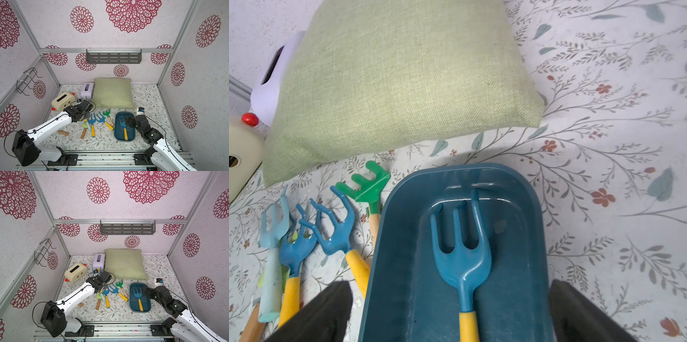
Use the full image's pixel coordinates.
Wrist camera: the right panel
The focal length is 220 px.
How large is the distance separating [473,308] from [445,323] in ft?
0.115

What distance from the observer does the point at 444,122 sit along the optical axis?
0.241m

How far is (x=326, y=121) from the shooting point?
0.262 meters

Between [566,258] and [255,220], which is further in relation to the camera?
[255,220]

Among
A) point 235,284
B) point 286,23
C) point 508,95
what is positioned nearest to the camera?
point 508,95

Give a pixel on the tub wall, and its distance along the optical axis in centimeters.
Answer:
(397, 250), 24.4 centimeters

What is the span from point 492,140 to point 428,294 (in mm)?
198

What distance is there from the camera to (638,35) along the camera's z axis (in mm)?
276

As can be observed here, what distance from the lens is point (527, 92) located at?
0.716 feet

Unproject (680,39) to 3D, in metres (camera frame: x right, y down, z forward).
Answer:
(0.252, -0.140, 0.255)

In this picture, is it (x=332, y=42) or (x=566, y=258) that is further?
(x=332, y=42)

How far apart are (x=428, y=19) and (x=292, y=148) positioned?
9.58 inches

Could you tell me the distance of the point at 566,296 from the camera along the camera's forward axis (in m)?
0.086

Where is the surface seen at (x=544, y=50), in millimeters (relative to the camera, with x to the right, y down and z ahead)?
(126, -165, 320)

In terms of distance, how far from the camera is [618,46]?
27.9 cm

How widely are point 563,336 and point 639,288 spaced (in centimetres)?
15.7

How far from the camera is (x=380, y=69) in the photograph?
0.242 meters

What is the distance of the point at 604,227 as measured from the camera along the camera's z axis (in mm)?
216
